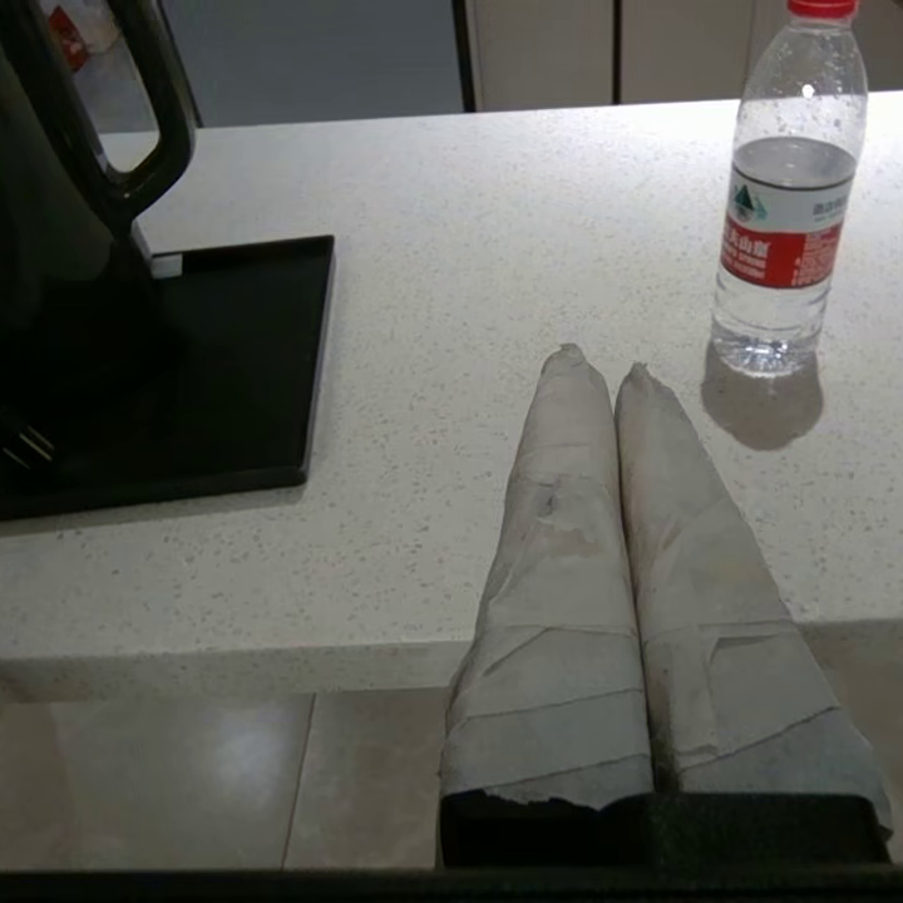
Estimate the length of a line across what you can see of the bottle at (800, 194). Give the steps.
Actual size ≈ 5.9 cm
Opposite edges: (727, 186), (848, 200)
Apparent size = √((848 - 727)² + (200 - 186)²) = 122 px
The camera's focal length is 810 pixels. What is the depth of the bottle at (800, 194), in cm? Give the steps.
Depth = focal length × actual size / apparent size = 810 × 5.9 / 122 = 39.2 cm
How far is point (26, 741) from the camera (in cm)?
114.8
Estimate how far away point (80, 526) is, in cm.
40.6
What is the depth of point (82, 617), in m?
0.37
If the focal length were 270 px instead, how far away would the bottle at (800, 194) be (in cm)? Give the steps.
Depth = focal length × actual size / apparent size = 270 × 5.9 / 122 = 13.1 cm
